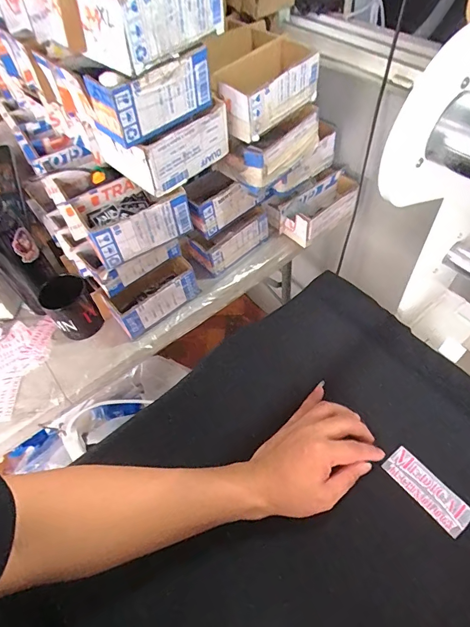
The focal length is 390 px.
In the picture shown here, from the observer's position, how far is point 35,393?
2.201ft

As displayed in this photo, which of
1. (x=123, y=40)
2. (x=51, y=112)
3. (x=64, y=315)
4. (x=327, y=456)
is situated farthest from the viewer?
(x=64, y=315)

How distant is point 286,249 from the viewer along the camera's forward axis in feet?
2.662

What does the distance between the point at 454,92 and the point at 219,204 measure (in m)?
0.478

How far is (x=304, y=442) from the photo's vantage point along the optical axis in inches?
15.61

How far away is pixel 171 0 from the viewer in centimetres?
42.2

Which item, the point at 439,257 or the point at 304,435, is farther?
the point at 439,257

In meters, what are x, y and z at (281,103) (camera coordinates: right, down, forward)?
(0.073, -0.327, 0.608)

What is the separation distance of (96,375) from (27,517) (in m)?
0.400

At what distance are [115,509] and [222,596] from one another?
160 millimetres

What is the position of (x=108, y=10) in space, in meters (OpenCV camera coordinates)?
(-0.128, -0.307, 0.396)

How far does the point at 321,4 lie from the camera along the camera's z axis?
74.8cm

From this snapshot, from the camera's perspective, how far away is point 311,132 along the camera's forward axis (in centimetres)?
66.3

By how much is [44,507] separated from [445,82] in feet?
1.380

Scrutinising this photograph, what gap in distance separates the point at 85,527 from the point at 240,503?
13.7cm

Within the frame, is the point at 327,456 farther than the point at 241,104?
No

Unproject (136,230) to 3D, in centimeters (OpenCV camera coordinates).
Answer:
(-14.3, -12.1, 56.8)

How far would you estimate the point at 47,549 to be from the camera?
30.3 cm

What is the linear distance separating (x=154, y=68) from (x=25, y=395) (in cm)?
54.6

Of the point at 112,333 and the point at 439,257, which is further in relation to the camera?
the point at 112,333

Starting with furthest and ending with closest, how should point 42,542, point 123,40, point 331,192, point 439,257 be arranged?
point 331,192 → point 439,257 → point 123,40 → point 42,542

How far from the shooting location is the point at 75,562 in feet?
1.026

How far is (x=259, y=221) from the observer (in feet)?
2.543
